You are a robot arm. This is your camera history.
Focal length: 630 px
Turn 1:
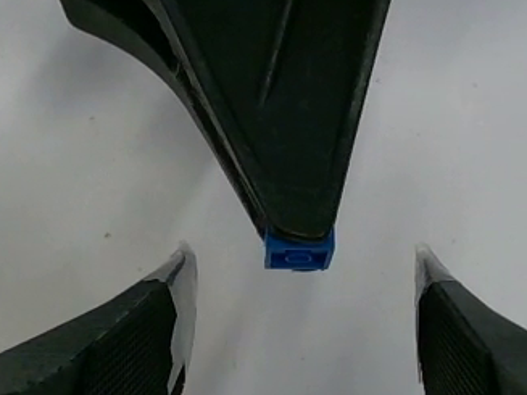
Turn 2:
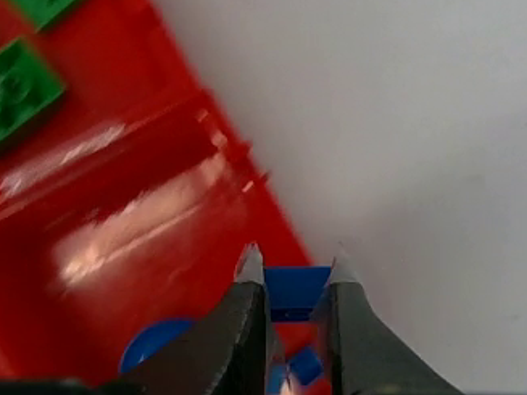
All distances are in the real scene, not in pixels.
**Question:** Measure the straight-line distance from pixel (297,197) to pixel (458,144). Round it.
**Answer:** 9cm

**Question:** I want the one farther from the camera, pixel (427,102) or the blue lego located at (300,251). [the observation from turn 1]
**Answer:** pixel (427,102)

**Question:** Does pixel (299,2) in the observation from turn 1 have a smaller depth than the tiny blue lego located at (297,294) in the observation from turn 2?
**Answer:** no

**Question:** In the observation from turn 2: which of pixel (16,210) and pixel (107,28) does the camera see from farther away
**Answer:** pixel (107,28)

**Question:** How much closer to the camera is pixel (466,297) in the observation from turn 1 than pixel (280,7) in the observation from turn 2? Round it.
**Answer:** 21cm

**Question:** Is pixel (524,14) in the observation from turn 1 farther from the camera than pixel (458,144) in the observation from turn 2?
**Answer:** yes

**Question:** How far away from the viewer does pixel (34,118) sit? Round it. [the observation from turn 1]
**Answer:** 33cm

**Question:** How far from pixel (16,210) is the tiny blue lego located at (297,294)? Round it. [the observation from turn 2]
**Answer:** 14cm

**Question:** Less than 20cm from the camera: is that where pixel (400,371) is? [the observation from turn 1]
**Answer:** no

